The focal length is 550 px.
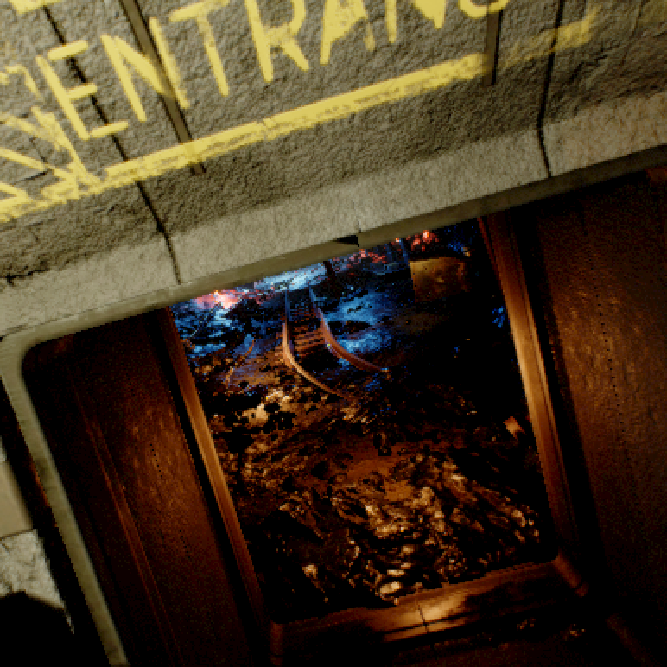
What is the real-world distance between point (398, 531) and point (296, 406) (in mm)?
3605

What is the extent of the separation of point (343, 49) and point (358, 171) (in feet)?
0.90

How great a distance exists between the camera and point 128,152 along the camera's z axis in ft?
3.41

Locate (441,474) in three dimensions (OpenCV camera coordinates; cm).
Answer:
(88, 119, 482)

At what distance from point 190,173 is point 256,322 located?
15.3 metres

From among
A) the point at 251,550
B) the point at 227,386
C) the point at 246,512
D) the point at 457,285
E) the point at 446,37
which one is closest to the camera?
the point at 446,37

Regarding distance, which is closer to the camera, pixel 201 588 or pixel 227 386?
pixel 201 588

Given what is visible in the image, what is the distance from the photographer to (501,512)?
13.8 feet

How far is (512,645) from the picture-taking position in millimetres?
3135

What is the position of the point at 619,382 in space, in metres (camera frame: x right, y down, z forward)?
(1.15, 0.20, 2.43)

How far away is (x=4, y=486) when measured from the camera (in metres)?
1.30

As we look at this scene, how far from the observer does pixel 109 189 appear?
1090 millimetres

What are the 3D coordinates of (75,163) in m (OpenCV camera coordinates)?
(-0.51, -0.33, 1.03)

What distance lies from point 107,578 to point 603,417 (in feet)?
7.16

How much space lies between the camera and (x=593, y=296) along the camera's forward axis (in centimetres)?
243

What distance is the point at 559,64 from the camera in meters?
1.15

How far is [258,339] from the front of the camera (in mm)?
13324

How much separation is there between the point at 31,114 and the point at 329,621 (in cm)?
343

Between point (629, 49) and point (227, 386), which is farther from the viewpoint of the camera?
point (227, 386)

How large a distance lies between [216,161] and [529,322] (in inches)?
91.1

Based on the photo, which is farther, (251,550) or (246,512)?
(246,512)

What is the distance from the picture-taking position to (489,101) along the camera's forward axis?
3.84ft

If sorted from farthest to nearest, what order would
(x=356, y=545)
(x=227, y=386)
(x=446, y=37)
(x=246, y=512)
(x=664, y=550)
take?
(x=227, y=386)
(x=246, y=512)
(x=356, y=545)
(x=664, y=550)
(x=446, y=37)
